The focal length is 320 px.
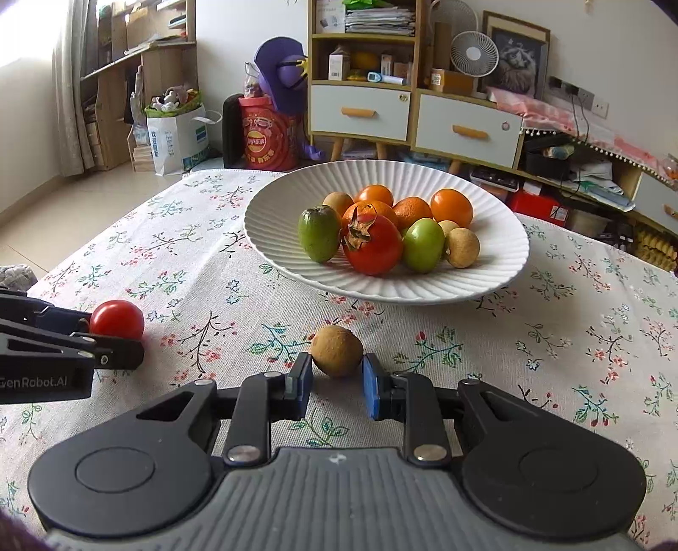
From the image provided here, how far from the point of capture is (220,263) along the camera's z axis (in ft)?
0.770

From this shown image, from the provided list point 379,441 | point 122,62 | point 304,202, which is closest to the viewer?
point 379,441

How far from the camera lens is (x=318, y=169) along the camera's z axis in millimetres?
288

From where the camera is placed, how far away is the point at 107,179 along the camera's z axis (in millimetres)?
1445

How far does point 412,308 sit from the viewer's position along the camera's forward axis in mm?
200

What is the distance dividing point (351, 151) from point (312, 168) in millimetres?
966

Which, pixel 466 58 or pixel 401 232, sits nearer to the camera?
pixel 401 232

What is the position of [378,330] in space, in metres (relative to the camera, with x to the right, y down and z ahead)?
(0.025, 0.026, 0.189)

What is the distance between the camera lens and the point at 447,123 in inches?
36.04

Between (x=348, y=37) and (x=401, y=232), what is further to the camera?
(x=348, y=37)

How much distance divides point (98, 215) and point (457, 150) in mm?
1494

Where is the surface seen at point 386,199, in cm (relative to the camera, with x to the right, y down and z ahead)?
(4.0, -7.1, 24.5)

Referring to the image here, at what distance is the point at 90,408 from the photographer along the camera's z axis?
0.133 m

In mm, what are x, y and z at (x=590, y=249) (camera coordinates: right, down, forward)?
(295, -45, 275)

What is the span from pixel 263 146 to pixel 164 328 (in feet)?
4.013

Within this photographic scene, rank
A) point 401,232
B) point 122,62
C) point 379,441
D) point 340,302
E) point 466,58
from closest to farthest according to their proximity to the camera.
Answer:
point 379,441
point 340,302
point 401,232
point 466,58
point 122,62

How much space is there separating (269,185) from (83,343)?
0.192 meters

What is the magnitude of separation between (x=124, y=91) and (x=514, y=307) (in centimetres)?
230.6

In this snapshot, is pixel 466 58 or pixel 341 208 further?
pixel 466 58

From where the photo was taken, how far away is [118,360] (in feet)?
0.455

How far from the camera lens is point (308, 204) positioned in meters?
0.263

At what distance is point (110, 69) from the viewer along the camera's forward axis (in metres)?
1.177

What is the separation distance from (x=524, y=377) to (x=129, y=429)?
19.1 cm
